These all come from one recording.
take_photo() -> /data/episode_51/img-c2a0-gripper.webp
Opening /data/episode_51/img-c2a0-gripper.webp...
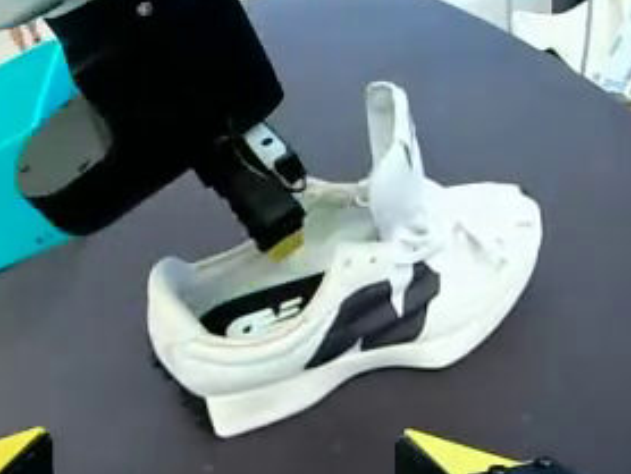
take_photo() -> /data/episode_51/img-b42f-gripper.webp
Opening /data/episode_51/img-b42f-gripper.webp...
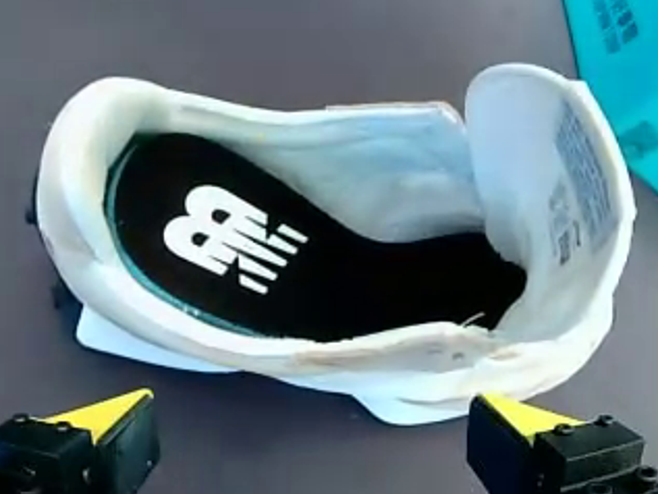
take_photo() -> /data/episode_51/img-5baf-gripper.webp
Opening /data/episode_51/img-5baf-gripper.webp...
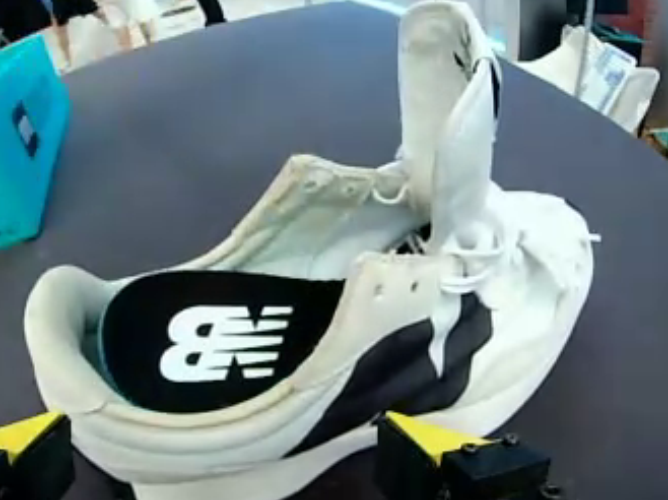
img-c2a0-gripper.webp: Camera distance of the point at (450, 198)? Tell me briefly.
Around 30.9cm.

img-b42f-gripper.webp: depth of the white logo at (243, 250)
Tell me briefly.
I'd estimate 14.4cm.

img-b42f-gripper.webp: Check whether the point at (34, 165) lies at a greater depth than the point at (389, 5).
Nope.

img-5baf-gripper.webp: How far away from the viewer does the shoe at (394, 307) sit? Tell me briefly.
The shoe at (394, 307) sits about 13.3cm away.

